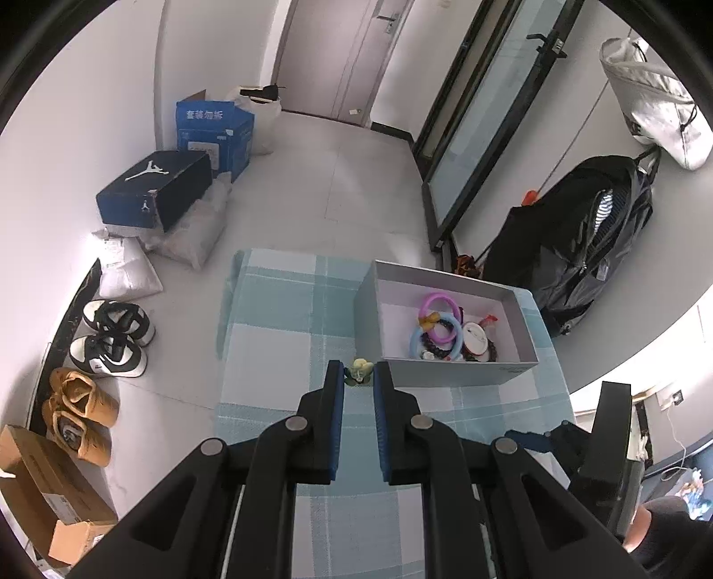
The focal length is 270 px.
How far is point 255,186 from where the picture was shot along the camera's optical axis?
1044 mm

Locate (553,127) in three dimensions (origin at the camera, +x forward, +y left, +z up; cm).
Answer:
(52.5, -58.4, 52.3)

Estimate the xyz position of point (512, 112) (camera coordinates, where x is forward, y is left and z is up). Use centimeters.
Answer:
(58.4, -47.7, 58.5)

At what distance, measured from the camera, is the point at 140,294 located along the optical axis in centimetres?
60.4

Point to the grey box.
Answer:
[453, 375]

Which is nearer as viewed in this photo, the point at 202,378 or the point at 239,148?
the point at 202,378

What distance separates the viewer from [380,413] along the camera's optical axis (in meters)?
0.087

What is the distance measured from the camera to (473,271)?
0.842 metres

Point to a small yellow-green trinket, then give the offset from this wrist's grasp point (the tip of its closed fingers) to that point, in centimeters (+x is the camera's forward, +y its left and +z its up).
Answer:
(359, 369), offset (-0.7, -0.2, 0.5)

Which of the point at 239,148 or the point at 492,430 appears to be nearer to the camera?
the point at 492,430

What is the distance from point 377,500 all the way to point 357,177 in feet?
4.591

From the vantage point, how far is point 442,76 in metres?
1.366

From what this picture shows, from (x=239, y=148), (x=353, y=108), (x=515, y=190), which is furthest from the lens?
(x=353, y=108)

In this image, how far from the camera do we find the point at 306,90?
1649 millimetres

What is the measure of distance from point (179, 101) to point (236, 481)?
47.98 inches

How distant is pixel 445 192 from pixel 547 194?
71.0 centimetres

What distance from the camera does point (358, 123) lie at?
74.50 inches

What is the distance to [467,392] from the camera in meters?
0.264

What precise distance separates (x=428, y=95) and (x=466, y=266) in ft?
5.312
